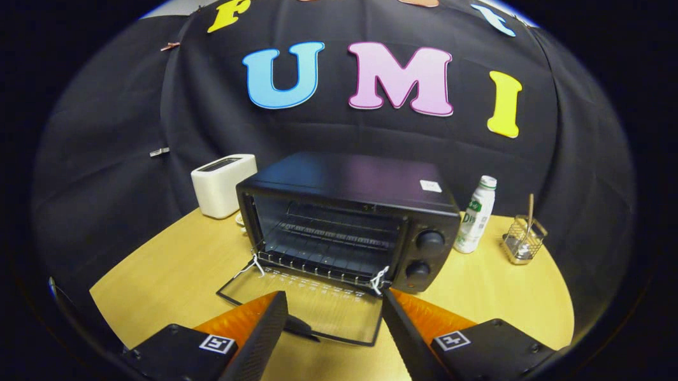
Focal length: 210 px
> Do you see a white slot toaster anywhere?
yes
> Find the green label. Give the pixel, then the depth in centimetres.
(474, 206), 38 centimeters
> How much is the distance from the spot at pixel (460, 144) to the spot at pixel (306, 76)?
61 centimeters
